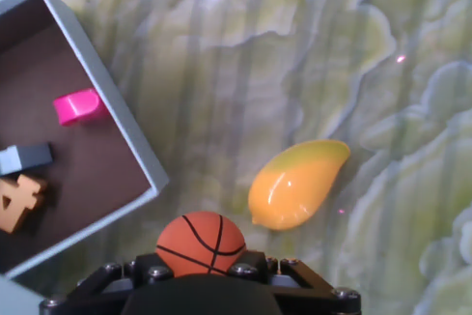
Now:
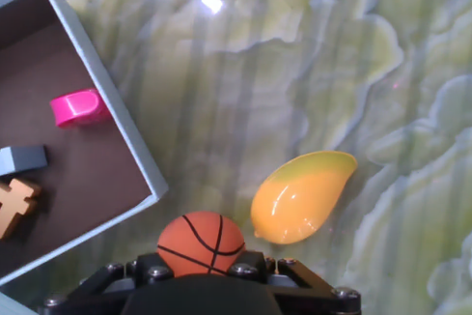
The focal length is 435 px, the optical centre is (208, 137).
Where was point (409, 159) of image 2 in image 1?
[401, 145]
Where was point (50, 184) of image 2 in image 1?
[56, 178]
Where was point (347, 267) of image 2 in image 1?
[343, 248]
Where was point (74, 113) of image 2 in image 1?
[76, 113]
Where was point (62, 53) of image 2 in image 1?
[62, 52]
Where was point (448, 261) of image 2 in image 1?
[439, 240]
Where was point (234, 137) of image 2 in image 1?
[231, 129]
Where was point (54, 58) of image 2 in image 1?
[55, 57]
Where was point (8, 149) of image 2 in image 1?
[14, 148]
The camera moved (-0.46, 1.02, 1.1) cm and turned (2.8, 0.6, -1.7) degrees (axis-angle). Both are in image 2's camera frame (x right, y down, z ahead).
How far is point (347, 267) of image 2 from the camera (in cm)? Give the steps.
Match in image 1: (343, 248)
Lens distortion: small
Corrected for the turn = (343, 248) rotated by (-2.8, -0.6, 1.7) degrees = (336, 275)
Shift in x = 336 - 347 = -11 px
Pixels from centre = 336 - 208 = 128 px
Depth = (focal length * move right - pixels from centre * move ahead) / shift = (435 * (-0.46) - 128 * 1.1) / (-11) = (-200.1 - 140.8) / (-11) = -340.9 / (-11) = 31.0 cm
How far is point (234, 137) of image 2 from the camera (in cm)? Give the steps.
Match in image 1: (231, 129)
Lens distortion: small
Corrected for the turn = (231, 129) rotated by (-2.8, -0.6, 1.7) degrees = (226, 151)
Shift in y = 151 - 137 = 14 px
Pixels from centre = 151 - 137 = 14 px
Depth = (focal length * move down - pixels from centre * move ahead) / shift = (435 * 1.02 - 14 * 1.1) / 14 = (443.7 - 15.4) / 14 = 428.3 / 14 = 30.6 cm
